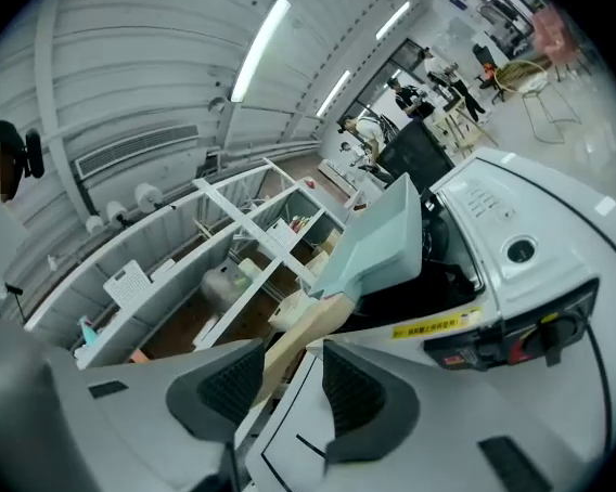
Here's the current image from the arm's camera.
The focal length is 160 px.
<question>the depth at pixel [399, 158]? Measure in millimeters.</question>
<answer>Roughly 1100 mm from the viewpoint.</answer>
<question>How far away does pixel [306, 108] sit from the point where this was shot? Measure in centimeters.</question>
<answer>285.1 cm, roughly.</answer>
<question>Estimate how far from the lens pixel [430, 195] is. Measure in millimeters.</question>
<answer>I'd estimate 225 mm.</answer>
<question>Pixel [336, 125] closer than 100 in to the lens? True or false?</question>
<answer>false</answer>
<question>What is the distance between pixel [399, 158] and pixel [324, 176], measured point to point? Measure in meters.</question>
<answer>About 3.049 m.</answer>
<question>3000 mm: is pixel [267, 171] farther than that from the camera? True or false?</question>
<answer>false</answer>
